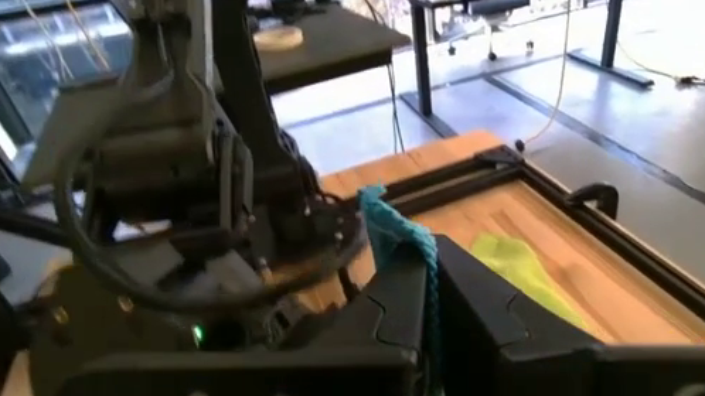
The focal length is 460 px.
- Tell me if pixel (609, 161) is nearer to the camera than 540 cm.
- yes
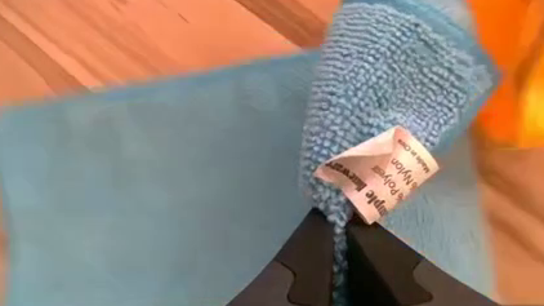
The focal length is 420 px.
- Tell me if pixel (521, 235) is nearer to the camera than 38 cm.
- yes
